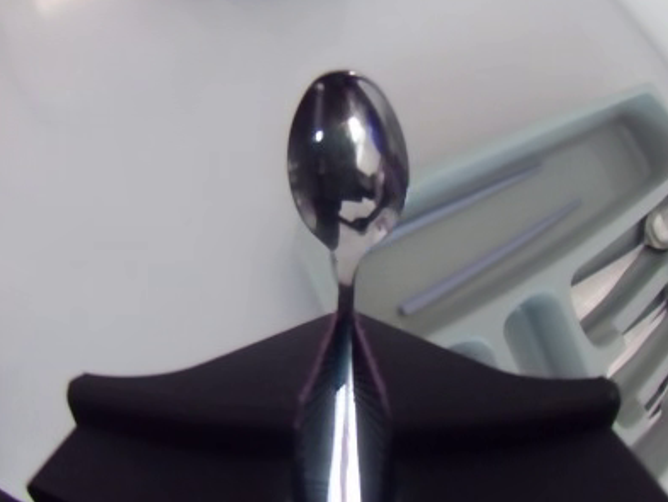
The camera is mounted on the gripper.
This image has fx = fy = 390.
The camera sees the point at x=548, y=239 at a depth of 25.0 centimetres.
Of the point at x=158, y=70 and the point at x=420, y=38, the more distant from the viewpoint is the point at x=420, y=38.
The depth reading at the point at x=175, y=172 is 23.0 centimetres.
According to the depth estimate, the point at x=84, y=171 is 22.2 centimetres from the camera.
